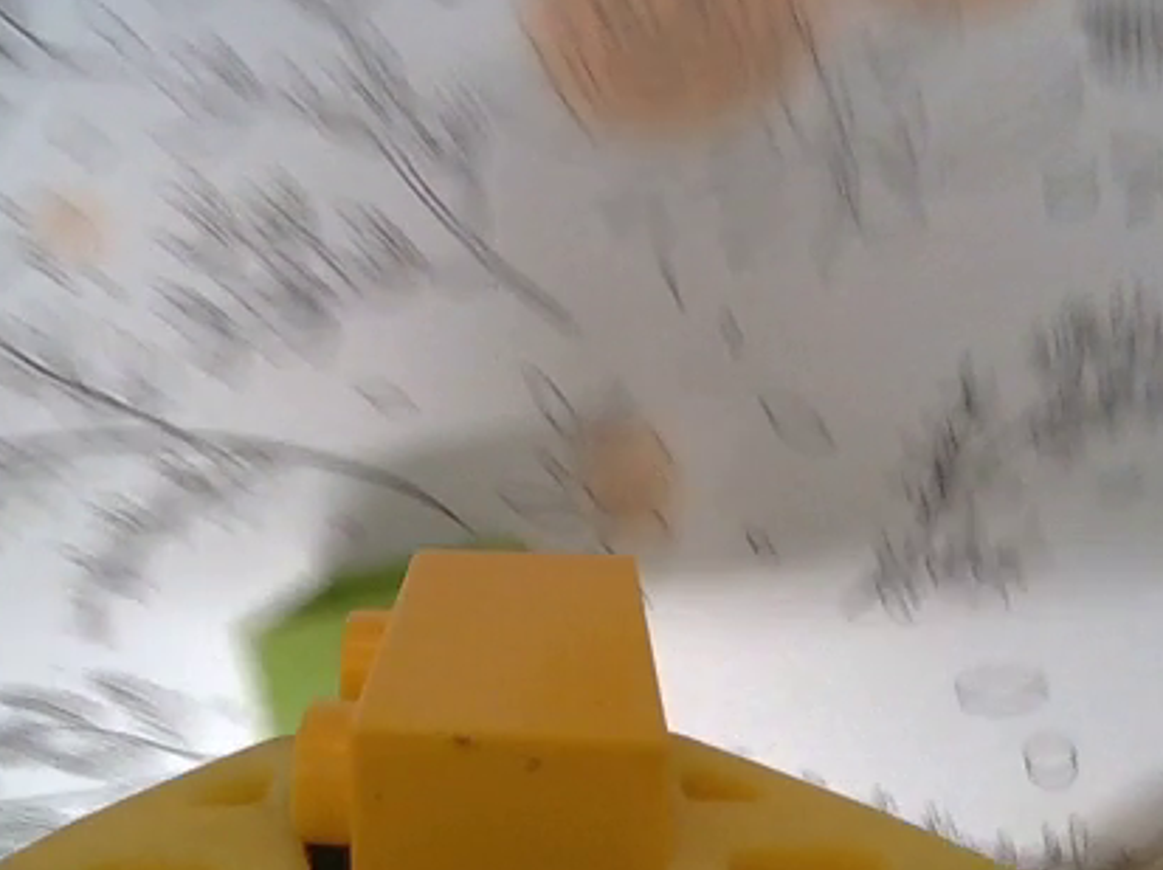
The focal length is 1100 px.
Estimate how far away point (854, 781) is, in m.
0.151
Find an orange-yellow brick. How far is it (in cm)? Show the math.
Position in the image: (513, 753)
Edges: (356, 801), (674, 801)
Apparent span = 674 - 356 = 318 px
True span: about 1.9 cm
Distance from the camera = focal length * true span / apparent span = 1100 * 1.9 / 318 = 6.6 cm
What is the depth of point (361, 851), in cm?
6.7
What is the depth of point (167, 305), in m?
0.167
